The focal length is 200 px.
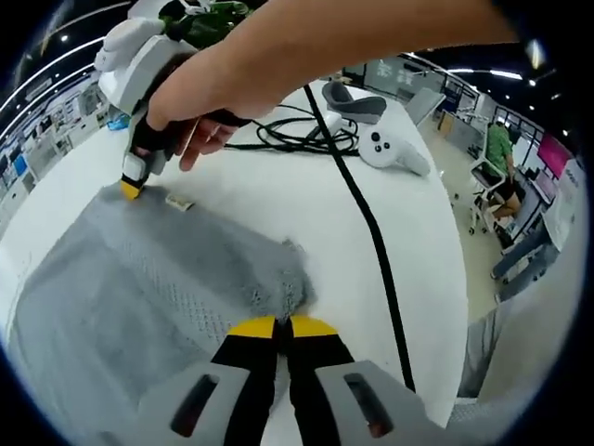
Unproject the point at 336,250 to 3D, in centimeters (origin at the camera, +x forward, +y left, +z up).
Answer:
(17.1, -4.0, -2.1)

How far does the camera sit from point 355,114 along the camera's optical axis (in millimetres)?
377

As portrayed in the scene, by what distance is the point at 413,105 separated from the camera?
0.73 m

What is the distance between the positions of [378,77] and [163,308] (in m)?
6.43

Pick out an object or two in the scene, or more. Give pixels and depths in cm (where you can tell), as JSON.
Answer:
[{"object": "white controller", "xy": [389, 150], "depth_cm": 25.6}, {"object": "small tag", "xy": [178, 202], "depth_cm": 18.9}, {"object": "grey towel", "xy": [140, 288], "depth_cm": 12.0}, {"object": "black cable", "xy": [375, 233]}]

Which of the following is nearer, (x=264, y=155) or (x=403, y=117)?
(x=264, y=155)

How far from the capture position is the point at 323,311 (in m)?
0.13

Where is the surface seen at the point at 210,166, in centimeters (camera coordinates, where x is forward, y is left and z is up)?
(24.5, 11.1, 8.2)

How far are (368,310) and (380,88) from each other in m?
6.30

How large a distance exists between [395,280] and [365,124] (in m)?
0.39

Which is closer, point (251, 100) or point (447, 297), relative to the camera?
point (251, 100)

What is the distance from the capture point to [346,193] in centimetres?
22.7

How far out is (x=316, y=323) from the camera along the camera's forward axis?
96 millimetres

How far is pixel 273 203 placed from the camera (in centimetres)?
20.6

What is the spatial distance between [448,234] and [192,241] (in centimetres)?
29.5

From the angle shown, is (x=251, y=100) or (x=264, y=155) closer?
(x=251, y=100)

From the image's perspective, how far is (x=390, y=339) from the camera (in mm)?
118

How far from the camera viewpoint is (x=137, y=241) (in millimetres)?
143
